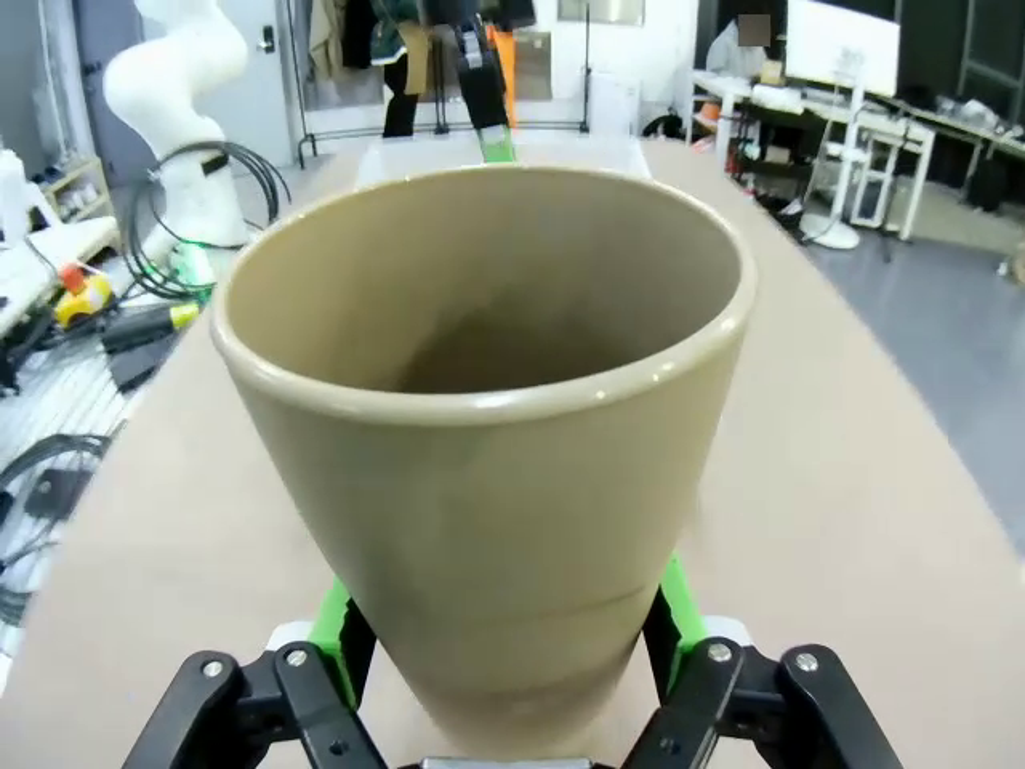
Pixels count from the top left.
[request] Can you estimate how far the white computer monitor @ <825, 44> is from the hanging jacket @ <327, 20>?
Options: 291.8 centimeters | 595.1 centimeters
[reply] 291.8 centimeters
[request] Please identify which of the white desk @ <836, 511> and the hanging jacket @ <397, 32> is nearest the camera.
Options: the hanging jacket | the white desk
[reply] the white desk
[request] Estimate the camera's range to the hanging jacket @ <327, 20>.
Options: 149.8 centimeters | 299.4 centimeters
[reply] 299.4 centimeters
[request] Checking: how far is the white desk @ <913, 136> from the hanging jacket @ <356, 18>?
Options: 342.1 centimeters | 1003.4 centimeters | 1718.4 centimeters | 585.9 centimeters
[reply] 342.1 centimeters
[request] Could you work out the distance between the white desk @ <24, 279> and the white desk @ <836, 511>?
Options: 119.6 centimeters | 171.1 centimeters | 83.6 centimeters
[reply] 119.6 centimeters
